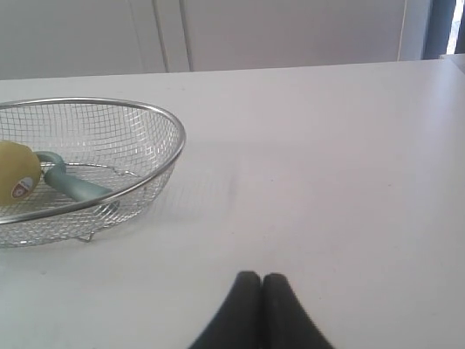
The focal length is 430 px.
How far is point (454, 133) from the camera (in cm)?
49.5
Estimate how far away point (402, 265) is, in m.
0.337
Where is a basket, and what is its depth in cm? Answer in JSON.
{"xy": [121, 146], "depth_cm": 48.1}
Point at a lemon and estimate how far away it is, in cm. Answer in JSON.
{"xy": [11, 165], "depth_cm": 39.8}
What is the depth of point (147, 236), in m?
0.385
